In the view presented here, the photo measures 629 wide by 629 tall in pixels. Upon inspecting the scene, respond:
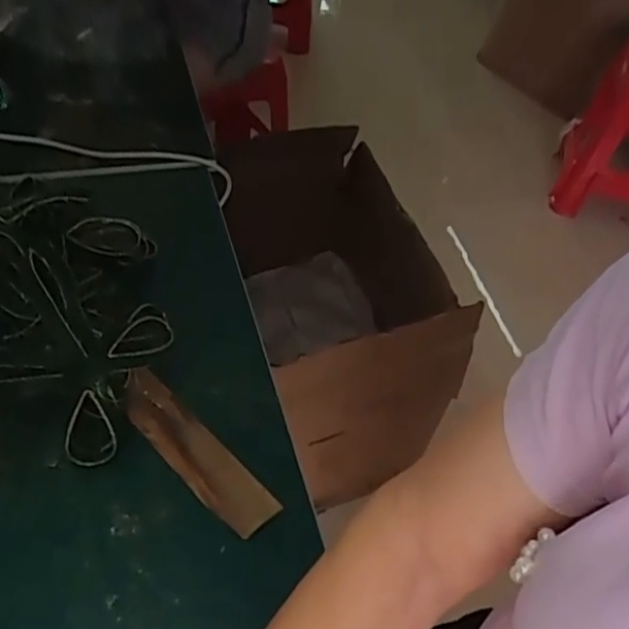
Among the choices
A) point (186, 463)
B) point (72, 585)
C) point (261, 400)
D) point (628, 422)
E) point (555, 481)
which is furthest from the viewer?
point (261, 400)

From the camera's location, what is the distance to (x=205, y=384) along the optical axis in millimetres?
732

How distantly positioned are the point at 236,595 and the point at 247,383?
0.249m

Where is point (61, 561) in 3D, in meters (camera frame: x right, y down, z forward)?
(-0.234, 0.228, 0.598)

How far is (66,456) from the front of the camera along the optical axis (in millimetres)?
646

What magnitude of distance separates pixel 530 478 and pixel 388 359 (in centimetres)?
81.0

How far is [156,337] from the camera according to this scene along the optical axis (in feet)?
2.197

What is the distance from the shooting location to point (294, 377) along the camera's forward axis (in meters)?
1.022

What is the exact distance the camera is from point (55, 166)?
3.451 ft

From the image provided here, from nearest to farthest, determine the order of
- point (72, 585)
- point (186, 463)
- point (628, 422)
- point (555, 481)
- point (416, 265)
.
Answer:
point (628, 422) < point (555, 481) < point (72, 585) < point (186, 463) < point (416, 265)

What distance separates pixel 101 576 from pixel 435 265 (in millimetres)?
745

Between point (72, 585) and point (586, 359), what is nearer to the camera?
point (586, 359)

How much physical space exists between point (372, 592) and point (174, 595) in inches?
11.13

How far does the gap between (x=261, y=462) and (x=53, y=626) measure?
23.6cm

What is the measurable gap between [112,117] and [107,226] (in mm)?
483

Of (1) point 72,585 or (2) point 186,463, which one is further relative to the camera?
(2) point 186,463

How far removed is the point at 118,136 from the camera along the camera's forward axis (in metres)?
1.213

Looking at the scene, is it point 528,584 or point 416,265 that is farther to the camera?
point 416,265

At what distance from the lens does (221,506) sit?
631 mm

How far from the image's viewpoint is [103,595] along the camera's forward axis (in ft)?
1.903

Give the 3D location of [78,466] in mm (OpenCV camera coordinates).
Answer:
(-234, 151, 644)

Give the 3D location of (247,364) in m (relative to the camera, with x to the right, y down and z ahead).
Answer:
(-0.080, 0.060, 0.779)

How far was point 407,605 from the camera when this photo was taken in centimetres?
37.3
